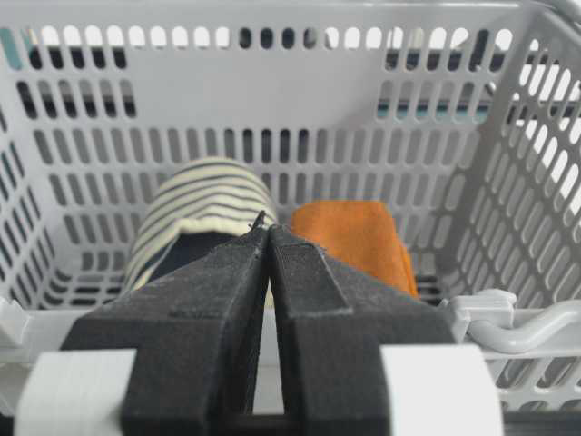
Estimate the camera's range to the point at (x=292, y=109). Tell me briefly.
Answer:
About 39.6 cm from the camera.
